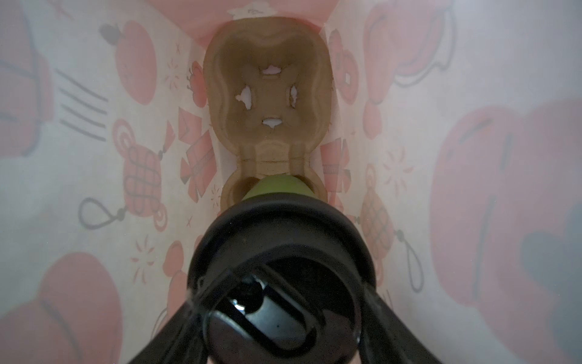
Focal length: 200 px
Please state the horizontal and vertical adjustment that aligns the gripper's axis with the carrier at (267,79). [centimetres] Format: JSON Count right and up as positive.
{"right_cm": -1.0, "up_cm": 7.6}
How far forward must the end effector still travel before its fingertips draw even with the carrier at (267,79) (centimetres)? Format: JSON
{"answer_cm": 12.3}
